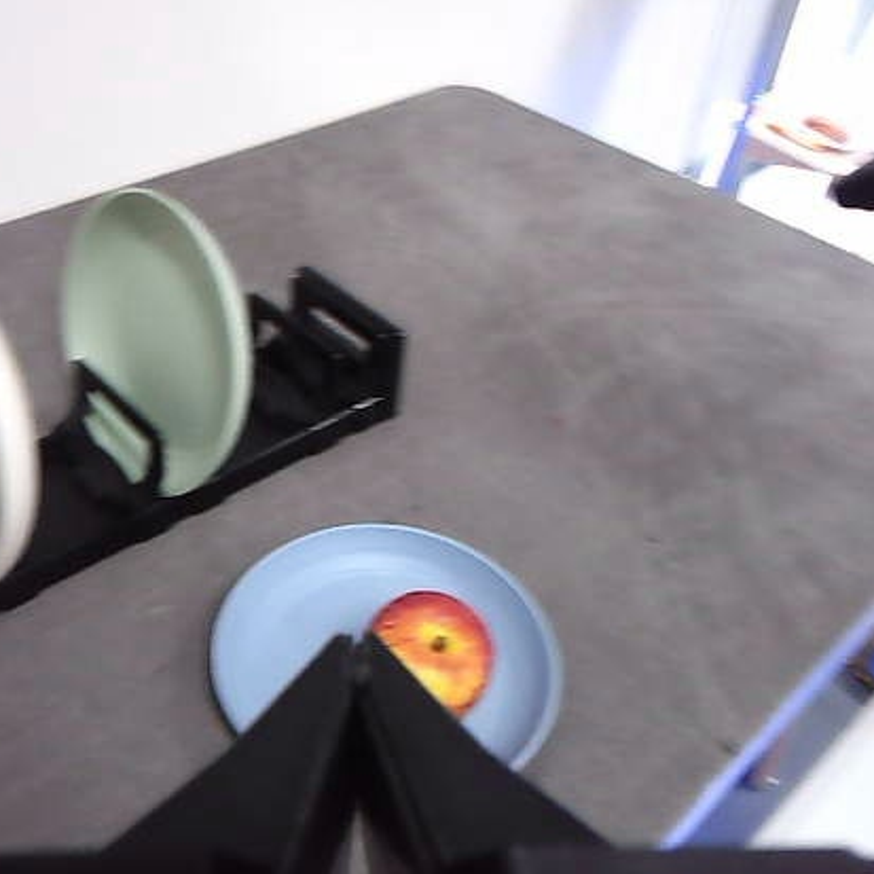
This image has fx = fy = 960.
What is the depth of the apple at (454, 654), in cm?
56.2
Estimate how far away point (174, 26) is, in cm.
91.7
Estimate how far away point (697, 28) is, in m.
1.535
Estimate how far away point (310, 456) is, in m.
0.701
